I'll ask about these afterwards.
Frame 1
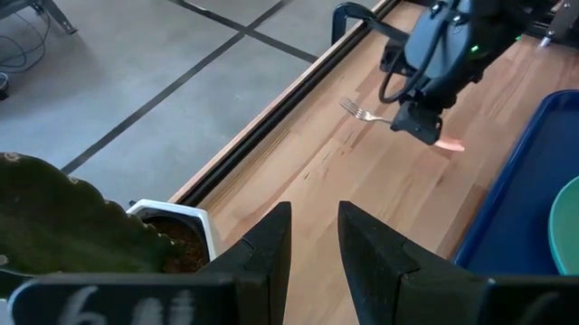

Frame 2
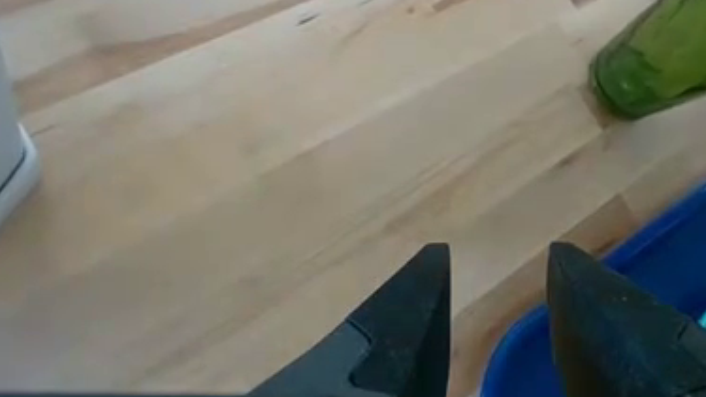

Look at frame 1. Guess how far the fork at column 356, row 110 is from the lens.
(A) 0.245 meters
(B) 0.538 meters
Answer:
(B)
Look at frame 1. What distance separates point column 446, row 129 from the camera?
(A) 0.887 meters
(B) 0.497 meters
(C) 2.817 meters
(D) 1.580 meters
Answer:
(B)
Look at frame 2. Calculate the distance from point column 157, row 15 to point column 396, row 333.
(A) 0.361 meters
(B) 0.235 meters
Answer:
(A)
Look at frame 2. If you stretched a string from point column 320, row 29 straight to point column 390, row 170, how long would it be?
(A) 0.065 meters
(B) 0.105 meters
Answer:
(B)
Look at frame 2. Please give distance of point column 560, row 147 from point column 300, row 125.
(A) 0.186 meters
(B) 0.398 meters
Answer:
(A)
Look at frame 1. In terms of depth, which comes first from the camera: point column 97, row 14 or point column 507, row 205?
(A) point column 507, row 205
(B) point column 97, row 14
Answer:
(A)
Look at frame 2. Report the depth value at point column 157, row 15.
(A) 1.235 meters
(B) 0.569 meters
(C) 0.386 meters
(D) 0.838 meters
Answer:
(C)
